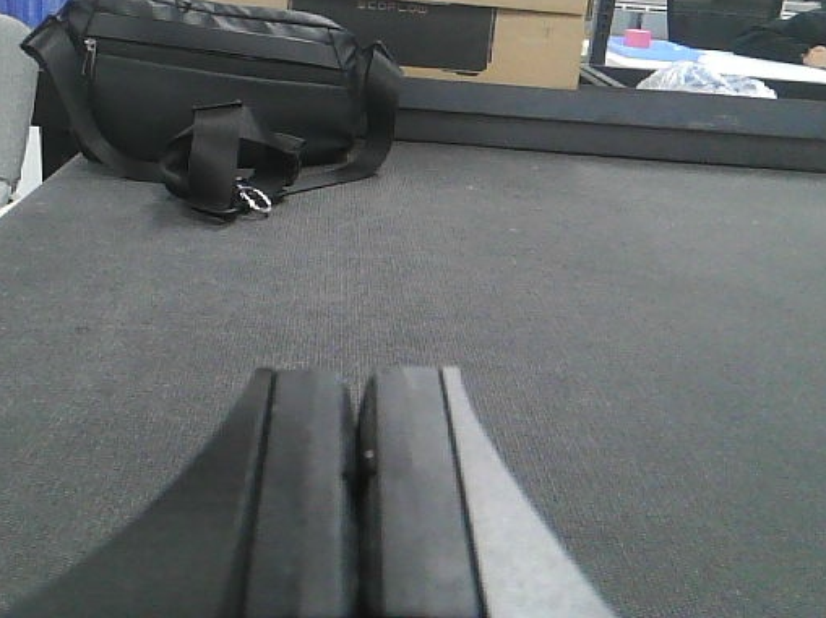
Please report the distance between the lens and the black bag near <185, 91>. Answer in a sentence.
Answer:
Along the camera's viewing axis, the black bag near <185, 91> is 75.0cm out.
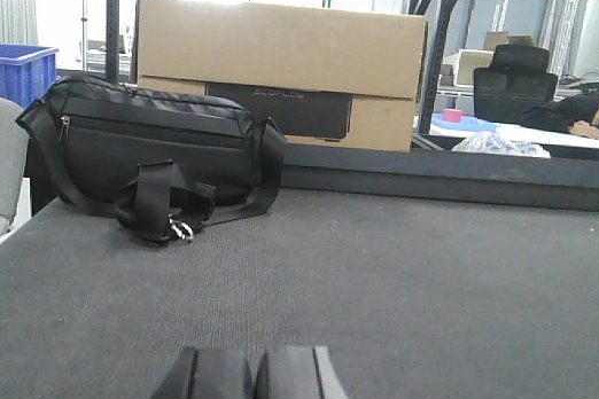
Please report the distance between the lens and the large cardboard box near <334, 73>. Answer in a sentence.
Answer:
Along the camera's viewing axis, the large cardboard box near <334, 73> is 89.1cm out.
